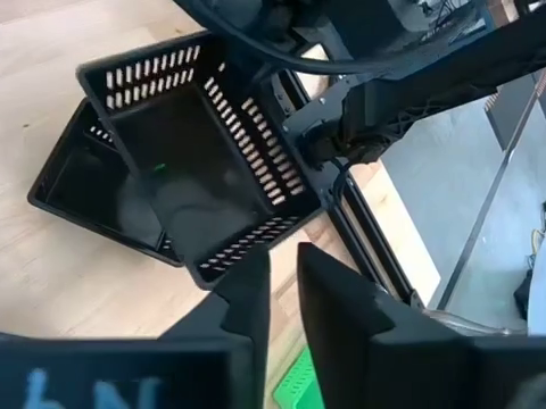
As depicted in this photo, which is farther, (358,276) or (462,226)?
(462,226)

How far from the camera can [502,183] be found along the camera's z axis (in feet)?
11.401

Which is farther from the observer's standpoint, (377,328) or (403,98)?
(403,98)

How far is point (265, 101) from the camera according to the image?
288 mm

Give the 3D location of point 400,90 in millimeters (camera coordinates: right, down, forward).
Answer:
(143, -129, 424)

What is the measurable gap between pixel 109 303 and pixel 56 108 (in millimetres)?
210

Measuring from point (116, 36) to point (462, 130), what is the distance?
3256 mm

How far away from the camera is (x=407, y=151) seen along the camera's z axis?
2.527 metres

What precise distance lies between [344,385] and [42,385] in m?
0.055

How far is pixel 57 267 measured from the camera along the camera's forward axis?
343 millimetres

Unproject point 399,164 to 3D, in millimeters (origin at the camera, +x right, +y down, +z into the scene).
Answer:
(812, -260, 2433)

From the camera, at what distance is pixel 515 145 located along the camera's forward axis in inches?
153.04

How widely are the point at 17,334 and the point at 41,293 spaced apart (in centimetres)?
3.9

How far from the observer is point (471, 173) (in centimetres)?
310.7

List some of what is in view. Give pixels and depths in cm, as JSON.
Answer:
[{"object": "black basket", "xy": [203, 148], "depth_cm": 31.9}]

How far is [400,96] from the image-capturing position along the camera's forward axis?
1.393 feet

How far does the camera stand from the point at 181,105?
1.015ft

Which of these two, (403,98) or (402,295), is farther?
(402,295)
